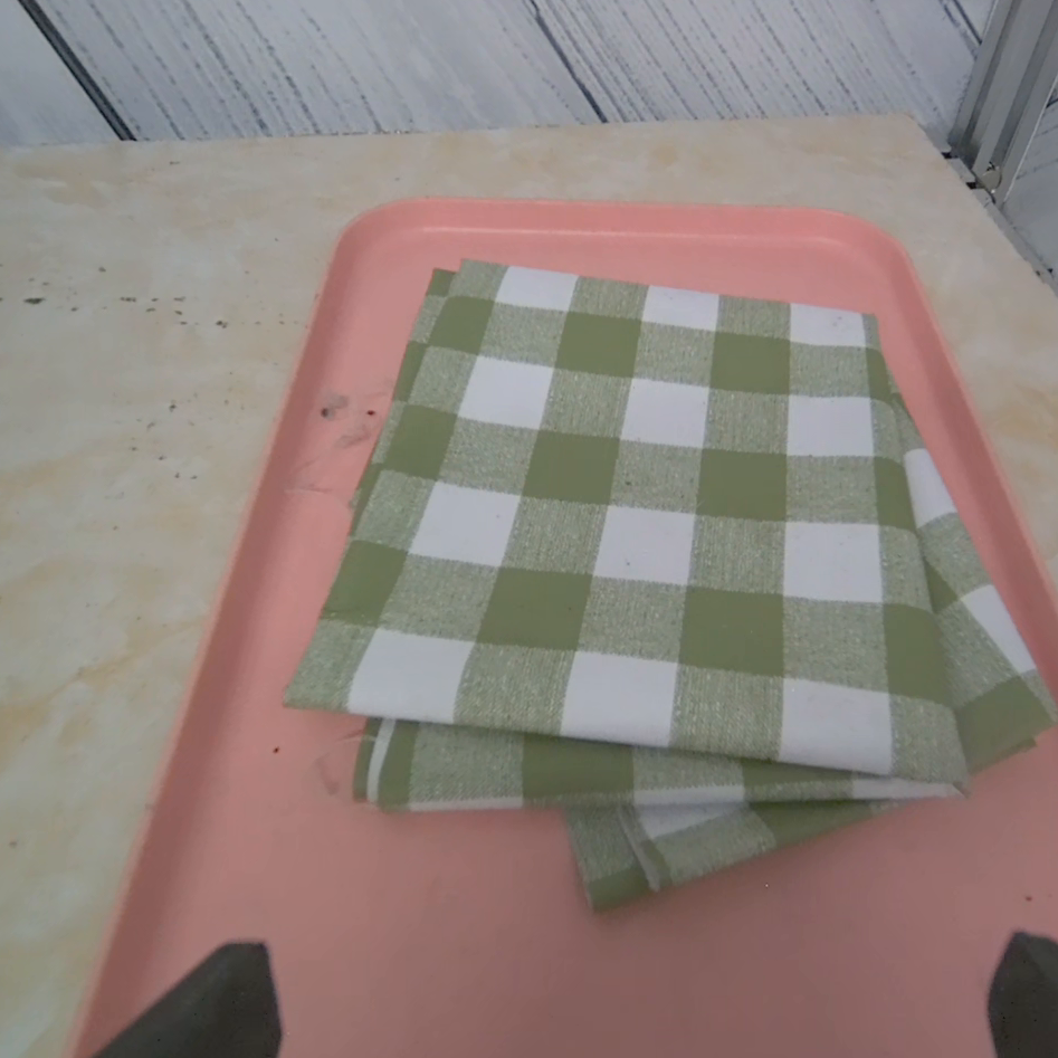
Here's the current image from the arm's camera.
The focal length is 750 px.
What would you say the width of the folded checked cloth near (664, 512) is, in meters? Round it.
~0.17 m.
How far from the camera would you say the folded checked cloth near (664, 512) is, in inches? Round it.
~8 in.
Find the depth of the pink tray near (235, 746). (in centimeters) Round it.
~18 cm.
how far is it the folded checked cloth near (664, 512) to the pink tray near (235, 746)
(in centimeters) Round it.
~12 cm.
